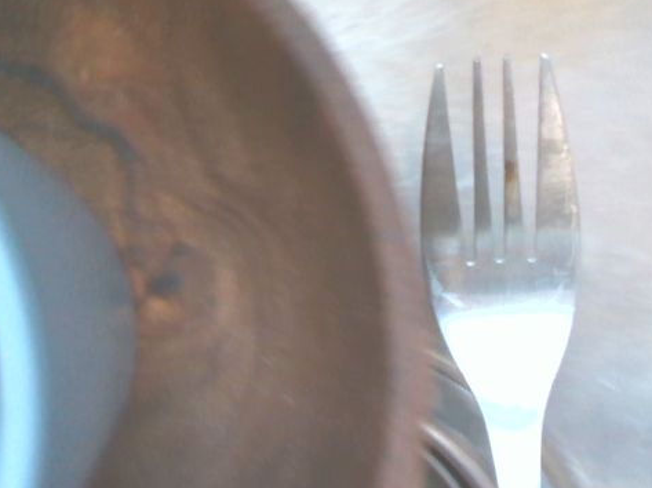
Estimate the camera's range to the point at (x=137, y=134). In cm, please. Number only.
17.2

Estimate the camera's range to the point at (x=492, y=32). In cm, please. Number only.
17.9

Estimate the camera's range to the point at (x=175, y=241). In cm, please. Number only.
17.5

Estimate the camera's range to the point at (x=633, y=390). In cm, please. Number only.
17.7

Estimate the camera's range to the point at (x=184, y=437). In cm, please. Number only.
17.4

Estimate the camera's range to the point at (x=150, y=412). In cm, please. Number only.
17.5

